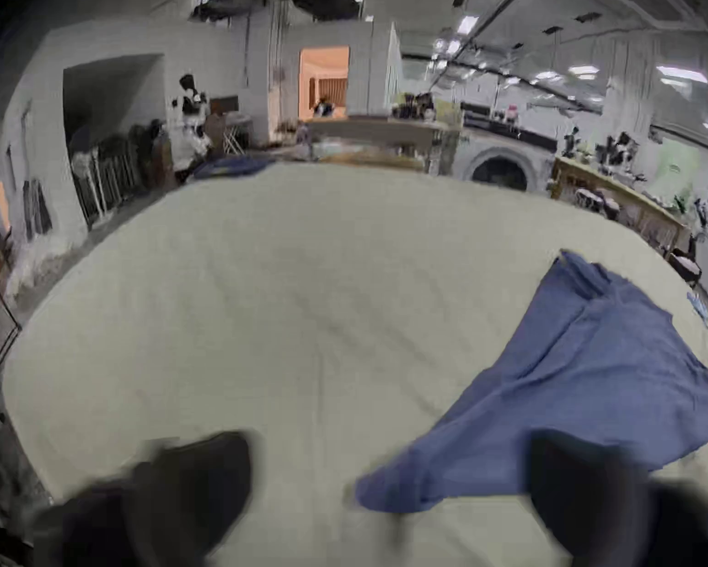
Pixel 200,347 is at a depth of 24.5 cm.
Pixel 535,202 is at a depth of 78.2 cm.
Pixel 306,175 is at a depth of 79.2 cm.
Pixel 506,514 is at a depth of 11.8 cm.
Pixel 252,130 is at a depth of 491.4 cm.
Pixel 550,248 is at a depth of 46.8 cm.
